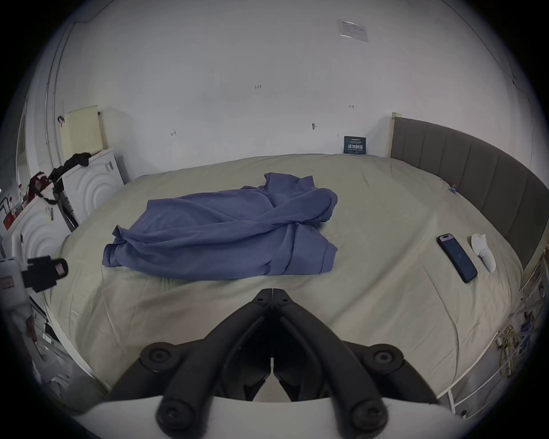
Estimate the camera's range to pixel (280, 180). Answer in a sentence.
Pixel (280, 180) appears at a camera distance of 19.9 inches.
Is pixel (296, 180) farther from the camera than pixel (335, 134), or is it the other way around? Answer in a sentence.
Between pixel (296, 180) and pixel (335, 134), the greater distance from the camera belongs to pixel (335, 134).
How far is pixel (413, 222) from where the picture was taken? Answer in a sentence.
Seen from the camera, pixel (413, 222) lies at a depth of 13.0 inches.
